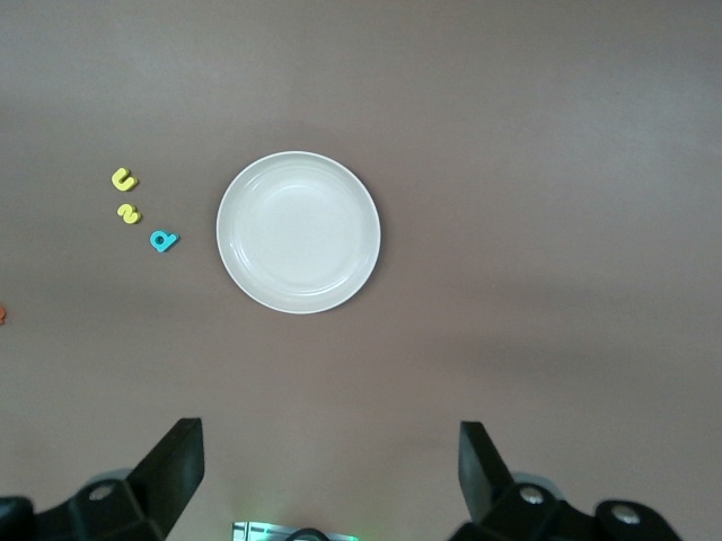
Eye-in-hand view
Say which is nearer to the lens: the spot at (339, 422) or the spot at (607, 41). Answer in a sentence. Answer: The spot at (607, 41) is closer.
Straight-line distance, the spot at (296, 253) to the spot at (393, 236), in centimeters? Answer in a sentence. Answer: I get 12 cm.
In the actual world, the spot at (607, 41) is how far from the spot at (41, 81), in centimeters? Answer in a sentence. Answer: It comes to 66 cm.
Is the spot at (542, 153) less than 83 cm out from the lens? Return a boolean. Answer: true
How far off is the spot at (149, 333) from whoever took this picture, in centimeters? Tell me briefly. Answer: Around 59 cm.
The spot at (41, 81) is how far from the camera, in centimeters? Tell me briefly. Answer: Close to 52 cm.
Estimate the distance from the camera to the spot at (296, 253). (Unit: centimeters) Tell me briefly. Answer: Roughly 55 cm from the viewpoint.
